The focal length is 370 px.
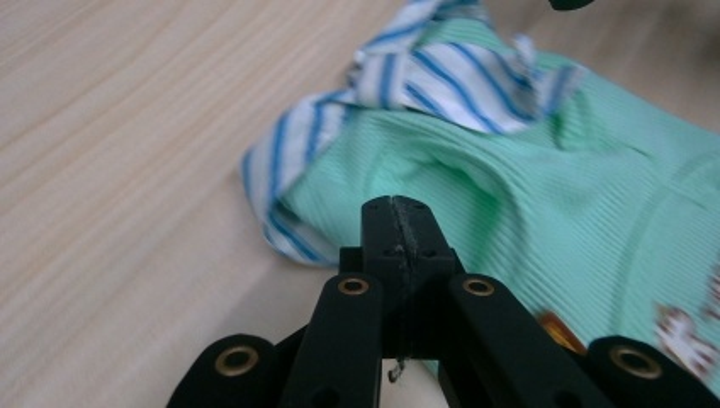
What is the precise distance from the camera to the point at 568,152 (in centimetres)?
15.5

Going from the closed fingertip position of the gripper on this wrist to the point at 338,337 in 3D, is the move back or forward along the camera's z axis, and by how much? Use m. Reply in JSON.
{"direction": "back", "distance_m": 0.057}

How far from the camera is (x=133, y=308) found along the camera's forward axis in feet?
0.433

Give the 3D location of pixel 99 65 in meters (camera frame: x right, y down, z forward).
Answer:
(-0.121, -0.065, 0.170)

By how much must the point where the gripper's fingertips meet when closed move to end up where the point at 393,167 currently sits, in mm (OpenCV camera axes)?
(3, -22, 32)

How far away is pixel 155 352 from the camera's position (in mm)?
127

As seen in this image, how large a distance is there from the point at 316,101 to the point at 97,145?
3.75 inches

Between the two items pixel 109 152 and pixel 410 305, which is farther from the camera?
pixel 109 152

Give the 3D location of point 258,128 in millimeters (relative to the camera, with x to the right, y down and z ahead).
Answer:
(-45, -34, 163)

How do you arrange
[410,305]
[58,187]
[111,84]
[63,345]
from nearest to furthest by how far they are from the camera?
[410,305]
[63,345]
[58,187]
[111,84]

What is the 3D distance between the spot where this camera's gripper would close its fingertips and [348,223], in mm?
19

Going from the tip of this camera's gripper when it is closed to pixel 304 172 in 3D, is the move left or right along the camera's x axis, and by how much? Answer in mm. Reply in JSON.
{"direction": "left", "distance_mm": 31}

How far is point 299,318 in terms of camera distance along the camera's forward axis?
5.32 inches

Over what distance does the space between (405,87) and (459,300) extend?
0.324 ft

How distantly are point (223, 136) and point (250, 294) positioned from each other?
7.0 centimetres

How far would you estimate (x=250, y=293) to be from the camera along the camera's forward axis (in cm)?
13.7

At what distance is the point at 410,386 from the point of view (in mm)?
128

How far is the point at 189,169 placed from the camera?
15.4cm

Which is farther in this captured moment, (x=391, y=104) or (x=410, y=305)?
(x=391, y=104)

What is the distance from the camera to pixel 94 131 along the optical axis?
0.157 metres

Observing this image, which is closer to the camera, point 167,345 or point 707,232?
point 167,345

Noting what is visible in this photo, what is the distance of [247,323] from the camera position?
0.436 ft

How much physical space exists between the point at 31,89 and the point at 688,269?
0.296 meters

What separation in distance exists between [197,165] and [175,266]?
4.3 centimetres

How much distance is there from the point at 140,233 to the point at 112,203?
18 millimetres

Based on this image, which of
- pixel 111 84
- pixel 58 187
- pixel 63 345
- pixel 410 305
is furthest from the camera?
pixel 111 84

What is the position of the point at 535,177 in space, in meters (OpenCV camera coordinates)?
(0.067, -0.010, 0.141)
